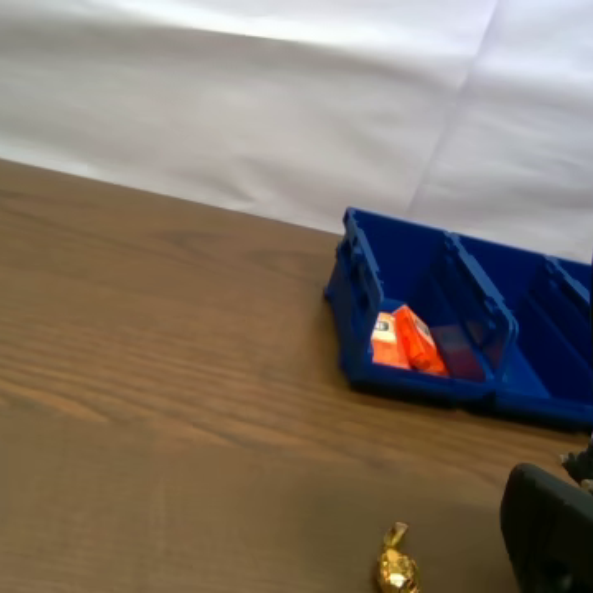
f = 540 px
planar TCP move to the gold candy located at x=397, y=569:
7.5 cm right, then 16.6 cm down.
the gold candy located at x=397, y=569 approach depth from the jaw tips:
11.1 cm.
